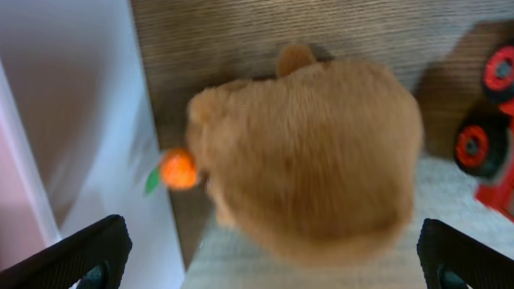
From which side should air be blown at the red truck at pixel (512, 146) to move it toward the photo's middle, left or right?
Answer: right
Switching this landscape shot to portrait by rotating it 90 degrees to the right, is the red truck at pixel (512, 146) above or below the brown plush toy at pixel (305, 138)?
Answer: below
